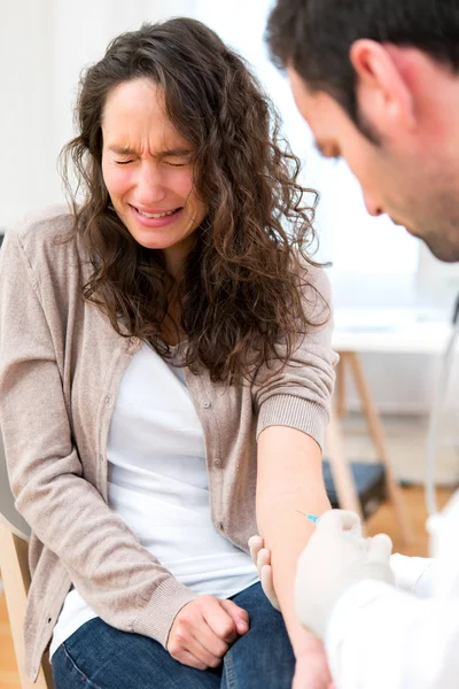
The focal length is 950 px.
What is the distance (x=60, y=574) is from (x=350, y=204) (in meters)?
2.16

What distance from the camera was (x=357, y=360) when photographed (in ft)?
9.29

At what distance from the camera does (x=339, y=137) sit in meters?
0.84

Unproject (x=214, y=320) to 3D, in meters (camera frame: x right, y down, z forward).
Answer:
(-0.02, -0.03, 1.36)

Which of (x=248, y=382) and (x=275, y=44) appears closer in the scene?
(x=275, y=44)

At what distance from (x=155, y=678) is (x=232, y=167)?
68 centimetres

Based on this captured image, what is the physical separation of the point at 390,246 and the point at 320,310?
6.09 feet

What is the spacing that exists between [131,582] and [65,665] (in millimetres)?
125

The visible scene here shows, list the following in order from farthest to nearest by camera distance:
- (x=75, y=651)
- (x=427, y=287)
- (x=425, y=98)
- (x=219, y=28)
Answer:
(x=219, y=28)
(x=427, y=287)
(x=75, y=651)
(x=425, y=98)

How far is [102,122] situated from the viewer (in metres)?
1.32

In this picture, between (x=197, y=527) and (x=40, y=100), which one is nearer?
(x=197, y=527)

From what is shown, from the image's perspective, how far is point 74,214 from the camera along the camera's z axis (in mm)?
1390

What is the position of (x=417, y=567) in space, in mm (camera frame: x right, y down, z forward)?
(205, 244, 1038)

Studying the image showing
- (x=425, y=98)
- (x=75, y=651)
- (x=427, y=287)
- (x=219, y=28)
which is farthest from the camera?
(x=219, y=28)

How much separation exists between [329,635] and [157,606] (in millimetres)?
427

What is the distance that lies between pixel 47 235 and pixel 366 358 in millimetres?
2202

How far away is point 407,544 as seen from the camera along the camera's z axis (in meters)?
2.84

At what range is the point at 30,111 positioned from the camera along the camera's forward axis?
131 inches

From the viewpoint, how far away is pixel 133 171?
128cm

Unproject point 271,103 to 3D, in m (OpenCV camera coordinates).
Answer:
(0.06, -0.36, 1.42)

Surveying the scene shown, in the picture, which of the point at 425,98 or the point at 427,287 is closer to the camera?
the point at 425,98

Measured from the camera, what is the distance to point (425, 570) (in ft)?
3.38

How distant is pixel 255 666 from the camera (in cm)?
105
